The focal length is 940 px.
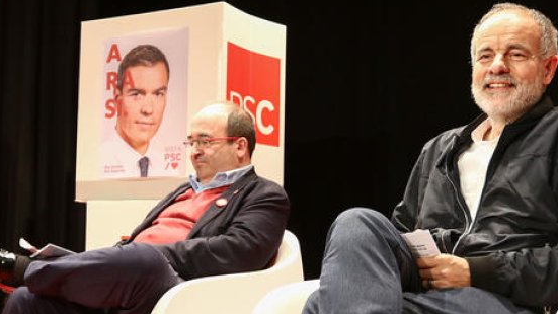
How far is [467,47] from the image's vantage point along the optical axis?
4821mm

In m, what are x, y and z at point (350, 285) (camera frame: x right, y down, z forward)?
(0.13, 0.23, 1.69)

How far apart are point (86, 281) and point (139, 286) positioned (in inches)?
5.6

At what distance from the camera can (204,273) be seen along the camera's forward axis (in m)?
2.49

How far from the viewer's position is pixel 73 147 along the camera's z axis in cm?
554

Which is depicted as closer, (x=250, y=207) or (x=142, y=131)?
(x=250, y=207)

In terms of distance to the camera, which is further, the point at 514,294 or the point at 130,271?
the point at 130,271

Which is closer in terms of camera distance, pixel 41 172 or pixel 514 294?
pixel 514 294

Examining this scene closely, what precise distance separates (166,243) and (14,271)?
0.46 m

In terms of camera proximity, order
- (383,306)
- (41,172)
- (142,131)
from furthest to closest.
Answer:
(41,172), (142,131), (383,306)

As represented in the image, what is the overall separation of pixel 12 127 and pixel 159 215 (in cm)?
317

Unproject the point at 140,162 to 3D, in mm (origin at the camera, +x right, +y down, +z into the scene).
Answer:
(-568, 23, 3836)

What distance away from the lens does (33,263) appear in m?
2.27

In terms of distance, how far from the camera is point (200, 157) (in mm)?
2791

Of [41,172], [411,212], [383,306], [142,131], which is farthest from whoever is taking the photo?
[41,172]

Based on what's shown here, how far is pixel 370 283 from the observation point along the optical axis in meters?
1.69

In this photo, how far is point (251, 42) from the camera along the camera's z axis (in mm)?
3886

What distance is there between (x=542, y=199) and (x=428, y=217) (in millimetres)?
273

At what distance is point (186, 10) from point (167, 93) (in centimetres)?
34

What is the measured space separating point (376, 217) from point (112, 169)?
228cm

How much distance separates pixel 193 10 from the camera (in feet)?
12.1

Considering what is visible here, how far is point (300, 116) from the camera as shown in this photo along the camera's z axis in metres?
5.25

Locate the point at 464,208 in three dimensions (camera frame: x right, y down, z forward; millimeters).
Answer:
(397, 110, 2069)
